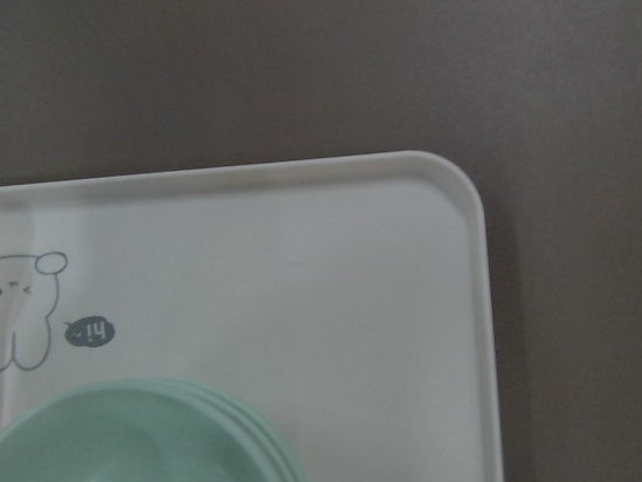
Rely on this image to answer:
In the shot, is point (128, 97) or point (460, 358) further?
point (128, 97)

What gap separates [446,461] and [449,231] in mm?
107

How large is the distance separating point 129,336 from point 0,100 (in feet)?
0.533

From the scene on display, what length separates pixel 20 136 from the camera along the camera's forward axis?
12.13 inches

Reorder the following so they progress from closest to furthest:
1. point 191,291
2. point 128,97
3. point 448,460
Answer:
1. point 448,460
2. point 191,291
3. point 128,97

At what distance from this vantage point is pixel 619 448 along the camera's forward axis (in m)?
0.241

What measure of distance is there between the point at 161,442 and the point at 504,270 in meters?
0.174

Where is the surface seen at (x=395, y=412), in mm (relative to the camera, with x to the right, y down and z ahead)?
(35, 81, 256)

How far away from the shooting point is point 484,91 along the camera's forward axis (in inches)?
10.71

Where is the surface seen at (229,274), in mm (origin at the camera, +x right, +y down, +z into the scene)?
(-47, 17, 277)

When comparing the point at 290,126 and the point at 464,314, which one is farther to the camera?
the point at 290,126

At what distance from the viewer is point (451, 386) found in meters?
0.254

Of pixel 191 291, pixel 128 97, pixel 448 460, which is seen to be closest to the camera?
pixel 448 460

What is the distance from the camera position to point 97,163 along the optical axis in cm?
29.8

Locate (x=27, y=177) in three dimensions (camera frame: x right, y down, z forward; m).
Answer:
(-0.167, -0.036, 0.304)

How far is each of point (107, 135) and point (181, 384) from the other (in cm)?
14.3

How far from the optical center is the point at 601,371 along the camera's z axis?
0.810 ft

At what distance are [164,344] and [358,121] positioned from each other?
0.153 meters

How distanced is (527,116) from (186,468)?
230 millimetres

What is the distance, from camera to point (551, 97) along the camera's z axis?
0.876 ft

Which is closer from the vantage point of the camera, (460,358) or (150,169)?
(460,358)

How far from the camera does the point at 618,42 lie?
26.6cm

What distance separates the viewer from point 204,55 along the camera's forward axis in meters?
0.298
